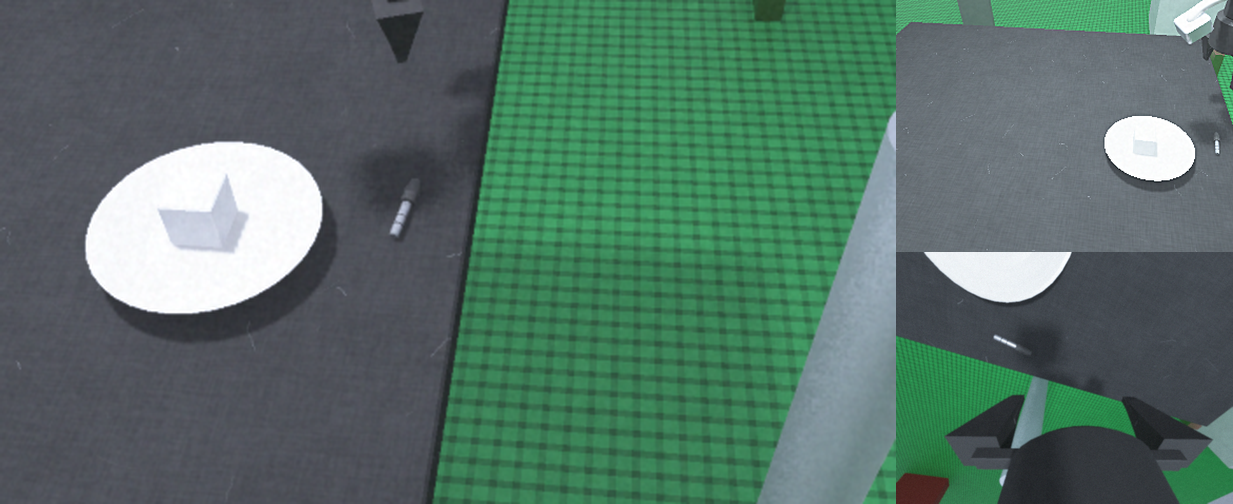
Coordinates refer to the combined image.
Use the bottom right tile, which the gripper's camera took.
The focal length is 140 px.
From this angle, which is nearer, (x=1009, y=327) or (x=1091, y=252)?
(x=1091, y=252)

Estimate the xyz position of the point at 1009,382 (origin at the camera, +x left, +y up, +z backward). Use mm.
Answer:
(532, -47, -1340)

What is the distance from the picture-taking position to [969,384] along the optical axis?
133.5 cm

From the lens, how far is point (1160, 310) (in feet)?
0.581

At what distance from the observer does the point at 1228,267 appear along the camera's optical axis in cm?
15.6

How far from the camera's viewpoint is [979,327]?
7.13 inches

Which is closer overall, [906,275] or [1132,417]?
[1132,417]

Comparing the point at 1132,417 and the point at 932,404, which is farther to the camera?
the point at 932,404

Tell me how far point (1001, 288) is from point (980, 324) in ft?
0.193

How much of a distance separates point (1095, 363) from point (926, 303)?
22.6 centimetres

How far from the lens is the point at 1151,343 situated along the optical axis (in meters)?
0.199

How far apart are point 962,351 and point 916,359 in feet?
4.936

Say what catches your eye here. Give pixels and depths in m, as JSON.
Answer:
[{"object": "plug", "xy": [1015, 345], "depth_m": 0.187}]

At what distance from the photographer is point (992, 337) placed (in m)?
0.188

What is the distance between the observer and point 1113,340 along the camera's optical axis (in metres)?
0.195

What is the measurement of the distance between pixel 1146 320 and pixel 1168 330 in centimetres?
3.7

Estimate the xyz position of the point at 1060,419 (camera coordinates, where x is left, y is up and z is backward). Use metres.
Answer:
(0.049, -0.483, -1.618)

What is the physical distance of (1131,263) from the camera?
152mm
